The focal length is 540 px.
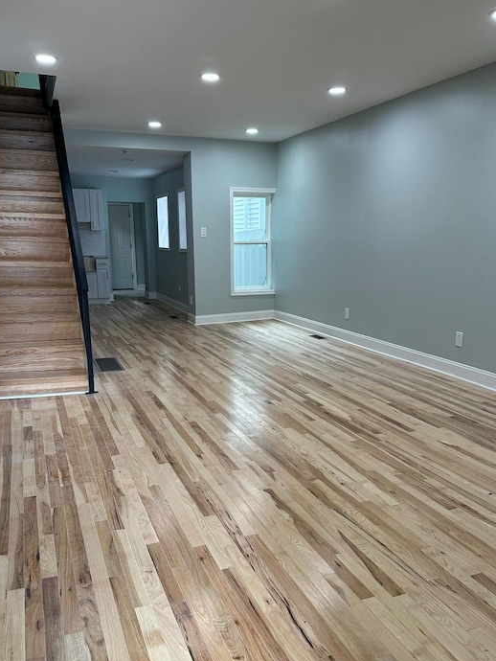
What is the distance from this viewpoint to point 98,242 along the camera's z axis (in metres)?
10.5

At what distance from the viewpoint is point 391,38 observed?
3678 millimetres

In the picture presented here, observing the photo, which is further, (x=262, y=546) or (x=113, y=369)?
(x=113, y=369)

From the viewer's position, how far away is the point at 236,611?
1.80 metres

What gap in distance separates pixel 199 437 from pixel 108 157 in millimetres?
5887

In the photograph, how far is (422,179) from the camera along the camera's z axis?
5.06 metres

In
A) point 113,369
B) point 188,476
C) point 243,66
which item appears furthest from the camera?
point 113,369

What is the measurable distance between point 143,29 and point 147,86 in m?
1.34

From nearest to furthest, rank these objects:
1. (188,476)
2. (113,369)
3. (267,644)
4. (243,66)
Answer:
(267,644)
(188,476)
(243,66)
(113,369)

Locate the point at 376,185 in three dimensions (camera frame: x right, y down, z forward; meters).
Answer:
(1.36, -1.53, 5.71)

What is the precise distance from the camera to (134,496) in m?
2.61

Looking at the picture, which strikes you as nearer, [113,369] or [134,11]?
[134,11]

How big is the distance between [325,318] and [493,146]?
3.09m

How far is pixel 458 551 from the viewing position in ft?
7.07

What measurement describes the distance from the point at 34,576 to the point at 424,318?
4.16 meters

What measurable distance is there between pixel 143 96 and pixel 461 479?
4.35 metres

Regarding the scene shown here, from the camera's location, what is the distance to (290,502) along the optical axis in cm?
256

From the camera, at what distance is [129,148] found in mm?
7130

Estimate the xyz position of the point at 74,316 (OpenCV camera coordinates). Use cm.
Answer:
(-158, -12, 489)

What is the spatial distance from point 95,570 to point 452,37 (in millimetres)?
3856

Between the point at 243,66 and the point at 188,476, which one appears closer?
the point at 188,476

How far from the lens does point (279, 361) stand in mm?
5499

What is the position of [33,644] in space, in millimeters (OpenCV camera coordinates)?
(-666, 976, 1644)
